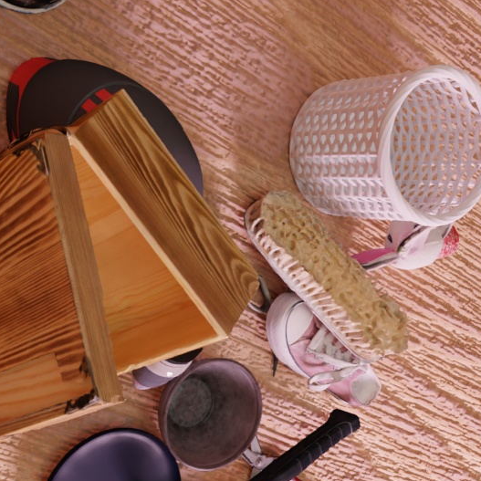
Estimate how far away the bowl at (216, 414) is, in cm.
107.4
